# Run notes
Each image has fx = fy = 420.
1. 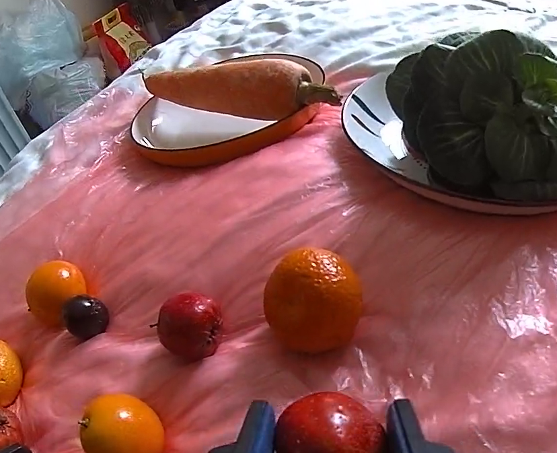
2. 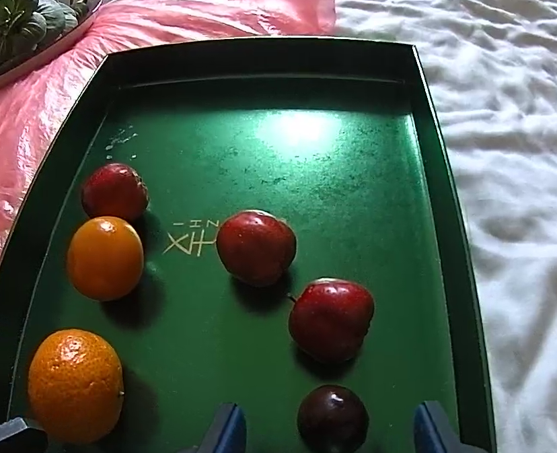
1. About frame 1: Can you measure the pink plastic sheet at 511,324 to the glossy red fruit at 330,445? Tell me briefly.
Just about 9.7 cm.
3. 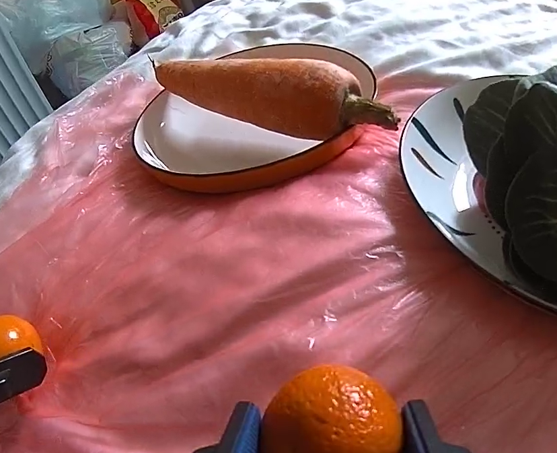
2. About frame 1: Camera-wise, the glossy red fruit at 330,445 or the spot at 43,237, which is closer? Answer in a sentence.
The glossy red fruit at 330,445 is closer.
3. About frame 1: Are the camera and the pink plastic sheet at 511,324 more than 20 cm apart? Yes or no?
no
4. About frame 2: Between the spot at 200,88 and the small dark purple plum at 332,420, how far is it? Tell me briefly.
Just about 23.5 cm.
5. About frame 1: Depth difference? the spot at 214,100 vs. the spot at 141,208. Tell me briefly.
4.9 cm more distance.
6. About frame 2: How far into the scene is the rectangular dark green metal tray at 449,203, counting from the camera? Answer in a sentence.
Its depth is about 18.3 cm.
